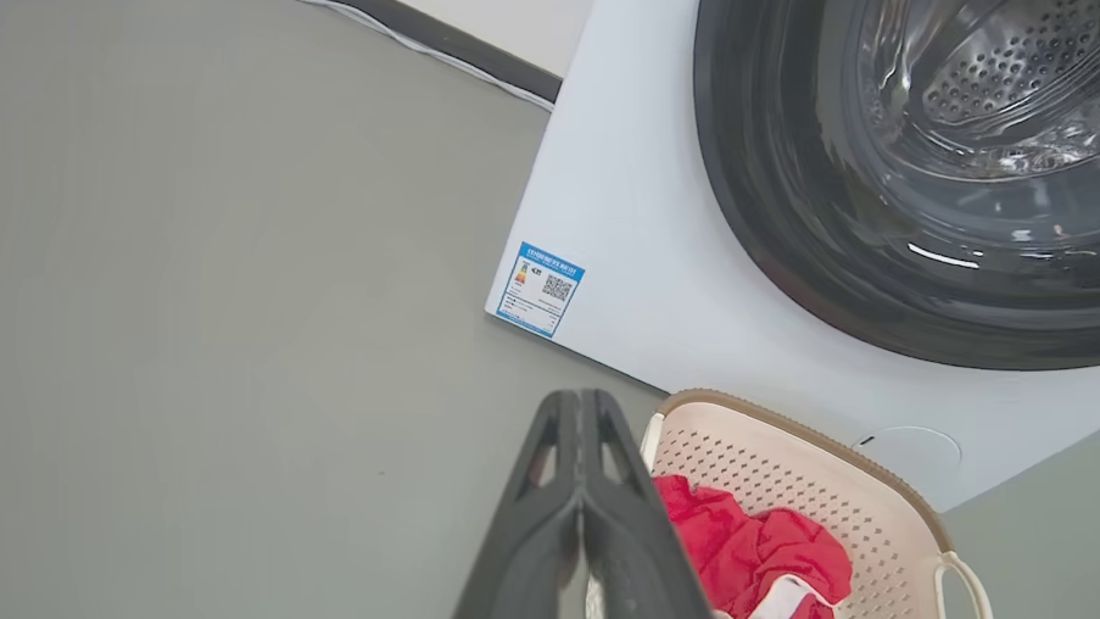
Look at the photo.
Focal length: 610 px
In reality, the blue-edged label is 0.07 metres wide.
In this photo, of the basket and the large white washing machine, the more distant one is the basket.
